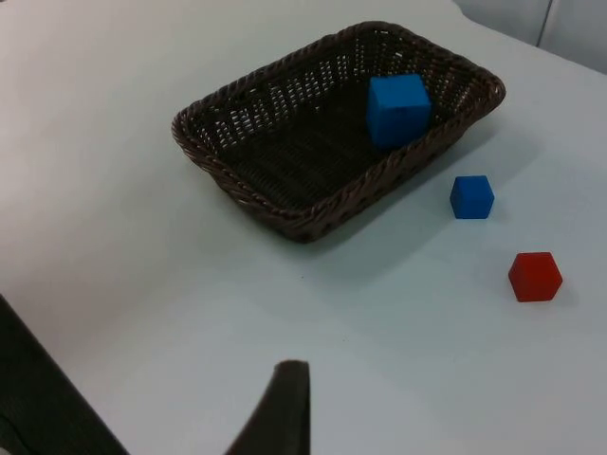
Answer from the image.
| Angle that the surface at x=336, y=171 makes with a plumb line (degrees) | 89° |
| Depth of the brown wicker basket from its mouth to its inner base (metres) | 0.06 meters |
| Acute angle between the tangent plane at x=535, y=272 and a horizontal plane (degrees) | 9° |
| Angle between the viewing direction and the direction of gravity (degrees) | 44° |
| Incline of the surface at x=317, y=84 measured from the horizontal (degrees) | 72° |
